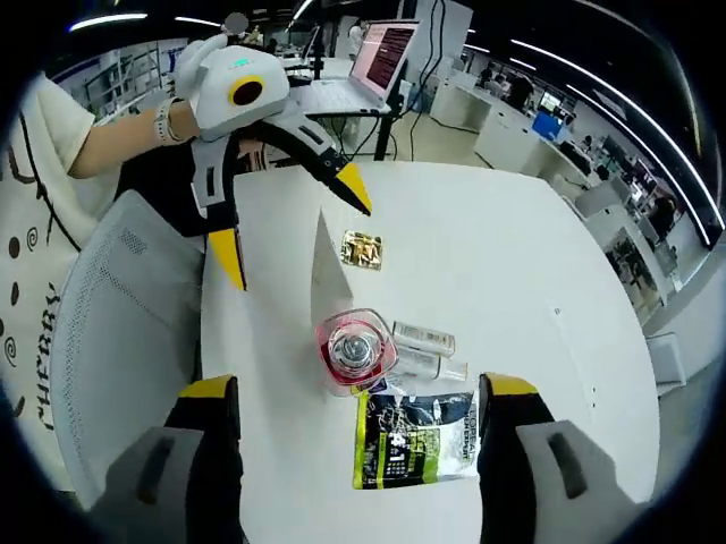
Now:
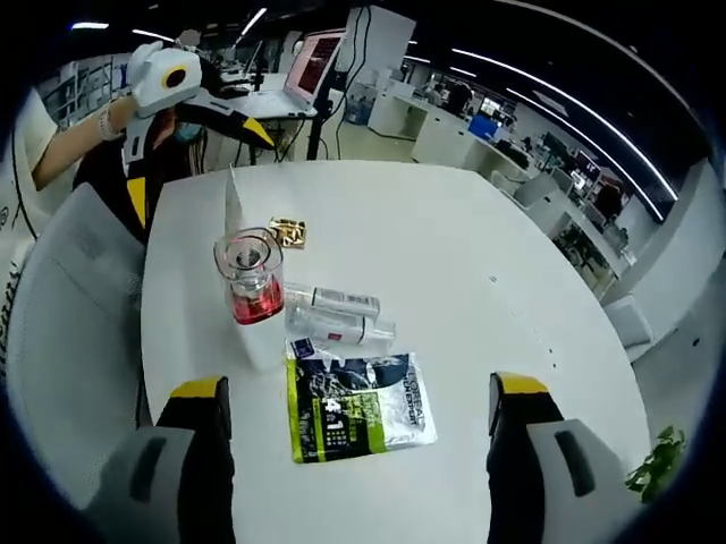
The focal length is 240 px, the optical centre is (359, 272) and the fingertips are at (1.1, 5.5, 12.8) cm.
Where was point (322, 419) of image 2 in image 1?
[386, 452]
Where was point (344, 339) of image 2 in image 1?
[418, 378]
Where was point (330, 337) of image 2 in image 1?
[405, 375]
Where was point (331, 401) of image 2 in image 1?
[397, 436]
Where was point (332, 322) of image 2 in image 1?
[410, 361]
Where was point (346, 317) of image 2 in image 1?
[424, 357]
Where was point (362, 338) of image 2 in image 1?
[436, 378]
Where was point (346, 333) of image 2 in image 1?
[421, 373]
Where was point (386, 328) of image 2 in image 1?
[459, 368]
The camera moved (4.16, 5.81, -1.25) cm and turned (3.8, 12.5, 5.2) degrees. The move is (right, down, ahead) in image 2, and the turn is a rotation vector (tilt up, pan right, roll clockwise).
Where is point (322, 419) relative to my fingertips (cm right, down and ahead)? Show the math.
Same point in image 1: (386, 452)
Lens distortion: too large to triangulate
Estimated depth ≈ 20.9 cm
Right of the camera ≈ -3.8 cm
Down from the camera ≈ 15.0 cm
From the fingertips = (right, down, depth) - fingertips = (-3.8, 15.0, 20.9) - (1.1, 5.5, 12.8) = (-4.9, 9.5, 8.1) cm
Between the fingers? no
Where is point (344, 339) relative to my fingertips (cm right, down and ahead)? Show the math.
Same point in image 1: (418, 378)
Lens distortion: too large to triangulate
Estimated depth ≈ 26.9 cm
Right of the camera ≈ -1.8 cm
Down from the camera ≈ 7.7 cm
From the fingertips = (right, down, depth) - fingertips = (-1.8, 7.7, 26.9) - (1.1, 5.5, 12.8) = (-2.9, 2.2, 14.1) cm
Between the fingers? no
